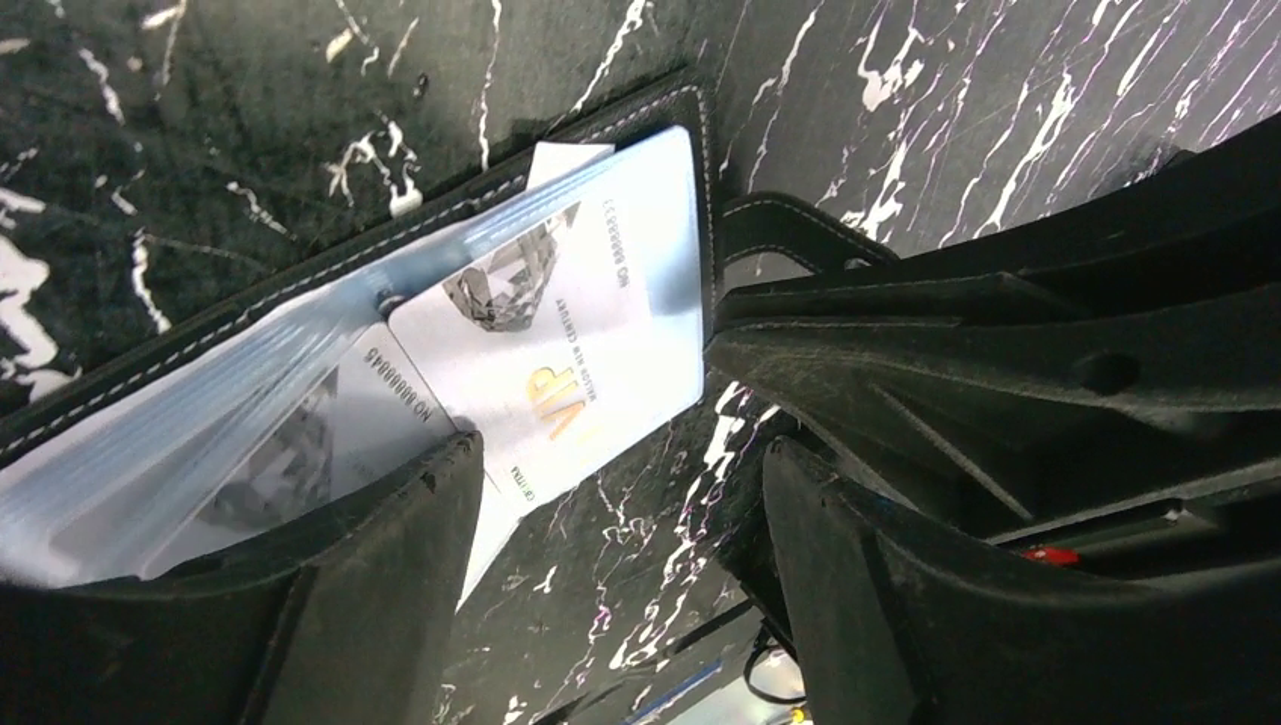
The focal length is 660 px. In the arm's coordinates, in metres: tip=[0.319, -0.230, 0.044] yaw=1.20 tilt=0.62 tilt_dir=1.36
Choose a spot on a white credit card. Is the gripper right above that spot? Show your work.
White credit card: at (521, 336)
Going straight down, the gripper lands at: (569, 390)
Offset right in the picture ≈ -0.010 m
Offset up in the picture ≈ 0.022 m
Picture right, in the arm's axes = (cos(yaw), sin(yaw)) = (cos(1.20), sin(1.20)) = (0.362, 0.932)
Picture up, in the arm's axes = (-sin(yaw), cos(yaw)) = (-0.932, 0.362)
Move = offset right × picture right + offset up × picture up = -0.010 × (0.362, 0.932) + 0.022 × (-0.932, 0.362) = (-0.024, -0.001) m
New position = tip + move = (0.319, -0.230) + (-0.024, -0.001) = (0.295, -0.231) m
Length of the move = √((-0.024)² + (-0.001)²) = 0.024 m
Lined up (within 0.02 m)? 0.024 ≥ 0.02, so no
